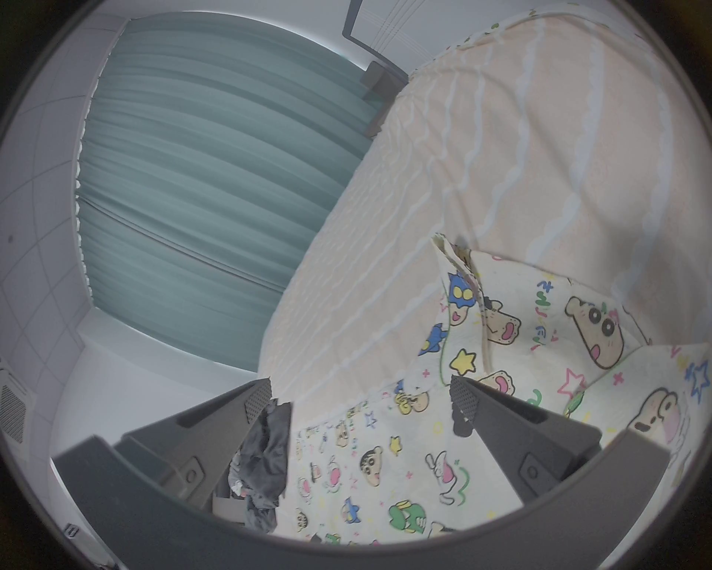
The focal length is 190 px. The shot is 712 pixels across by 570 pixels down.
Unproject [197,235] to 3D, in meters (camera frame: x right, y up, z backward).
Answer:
(-1.232, 0.387, -1.214)

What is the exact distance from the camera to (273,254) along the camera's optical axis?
1.46 meters

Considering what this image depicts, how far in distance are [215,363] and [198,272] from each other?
1.41 metres

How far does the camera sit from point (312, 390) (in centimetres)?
41.2

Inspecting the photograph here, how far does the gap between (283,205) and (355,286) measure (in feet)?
3.68

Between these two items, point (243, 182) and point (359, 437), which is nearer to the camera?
point (359, 437)

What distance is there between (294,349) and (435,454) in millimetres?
596

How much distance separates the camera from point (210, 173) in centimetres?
100.0

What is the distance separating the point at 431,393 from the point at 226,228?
160.2 cm

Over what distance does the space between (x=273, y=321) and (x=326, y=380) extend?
101.4 cm

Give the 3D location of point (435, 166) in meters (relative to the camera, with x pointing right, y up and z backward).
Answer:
(0.137, 0.203, -0.285)

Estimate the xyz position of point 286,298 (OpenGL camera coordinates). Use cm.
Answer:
(-42.4, -8.5, -113.9)

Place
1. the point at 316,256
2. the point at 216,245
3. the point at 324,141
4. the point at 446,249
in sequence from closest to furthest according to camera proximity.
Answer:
the point at 446,249 < the point at 316,256 < the point at 324,141 < the point at 216,245

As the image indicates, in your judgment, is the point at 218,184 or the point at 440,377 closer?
the point at 440,377

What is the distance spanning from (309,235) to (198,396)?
2.28m

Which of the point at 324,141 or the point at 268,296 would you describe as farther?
the point at 268,296

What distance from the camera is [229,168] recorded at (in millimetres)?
1016

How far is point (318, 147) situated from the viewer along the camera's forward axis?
1.07 meters

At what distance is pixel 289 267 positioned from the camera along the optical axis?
155.8 centimetres

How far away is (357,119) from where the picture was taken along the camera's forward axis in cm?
103.6

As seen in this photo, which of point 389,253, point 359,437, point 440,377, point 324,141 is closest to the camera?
point 440,377

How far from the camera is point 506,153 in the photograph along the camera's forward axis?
16.3 centimetres

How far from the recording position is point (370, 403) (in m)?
0.24
